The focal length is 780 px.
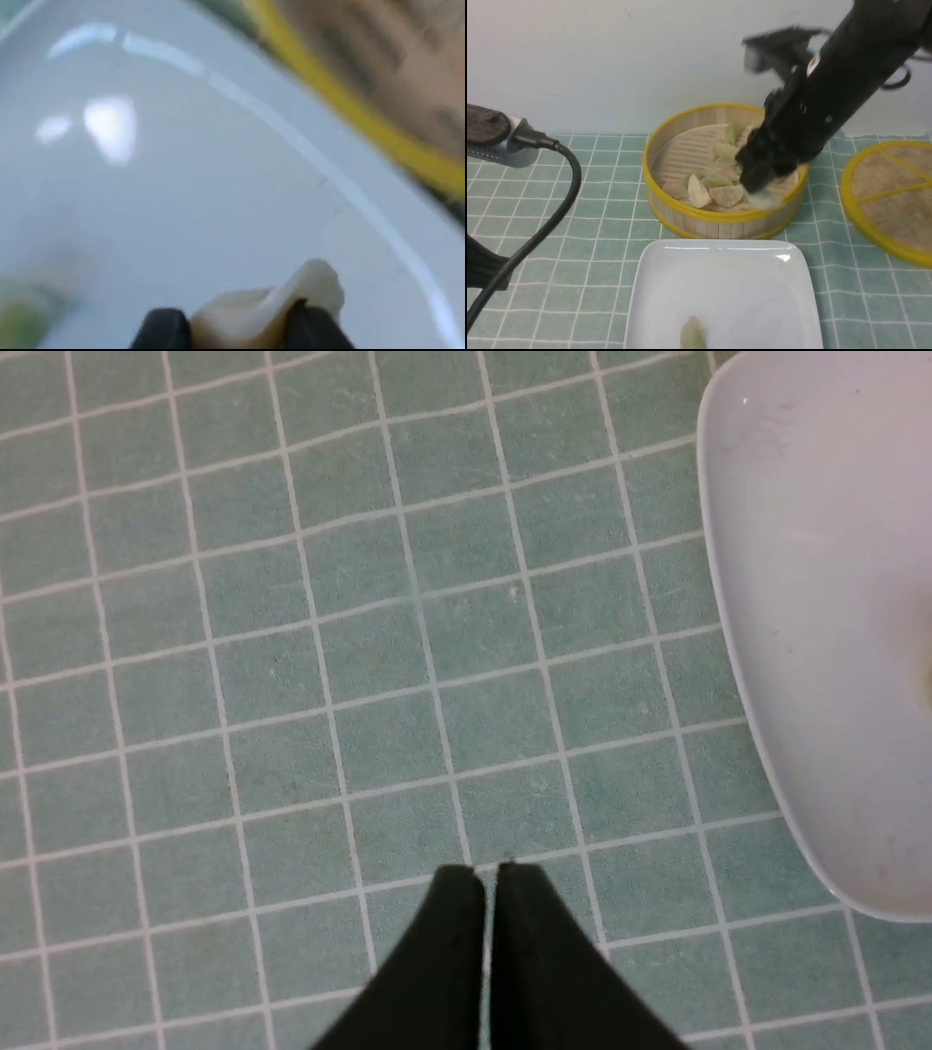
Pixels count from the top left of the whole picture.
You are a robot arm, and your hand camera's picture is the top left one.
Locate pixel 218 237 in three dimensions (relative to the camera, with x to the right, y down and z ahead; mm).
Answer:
(-5, 24, 296)

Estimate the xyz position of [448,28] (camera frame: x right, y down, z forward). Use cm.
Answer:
(7.1, -4.8, 26.1)

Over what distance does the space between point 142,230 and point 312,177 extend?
0.226 ft

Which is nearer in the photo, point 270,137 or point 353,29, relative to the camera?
point 353,29

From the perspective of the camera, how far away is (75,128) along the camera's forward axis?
30.8cm

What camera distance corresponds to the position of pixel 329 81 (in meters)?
0.227

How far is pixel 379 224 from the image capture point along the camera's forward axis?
28.2 cm

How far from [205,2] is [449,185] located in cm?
12.8

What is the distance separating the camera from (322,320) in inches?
4.34

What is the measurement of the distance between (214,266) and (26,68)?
10.8 centimetres

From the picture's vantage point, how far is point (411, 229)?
0.277 metres

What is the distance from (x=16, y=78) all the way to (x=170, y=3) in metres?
0.071

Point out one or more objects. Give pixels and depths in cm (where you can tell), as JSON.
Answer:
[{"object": "plate", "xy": [177, 187], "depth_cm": 30.0}, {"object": "basket", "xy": [333, 90], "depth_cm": 22.8}, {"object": "cream-white dumpling", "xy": [244, 324]}]

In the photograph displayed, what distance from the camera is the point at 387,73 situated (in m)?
0.265

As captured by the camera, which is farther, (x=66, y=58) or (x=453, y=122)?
(x=66, y=58)

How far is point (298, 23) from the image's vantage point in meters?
0.239

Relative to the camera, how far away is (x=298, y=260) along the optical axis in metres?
0.290
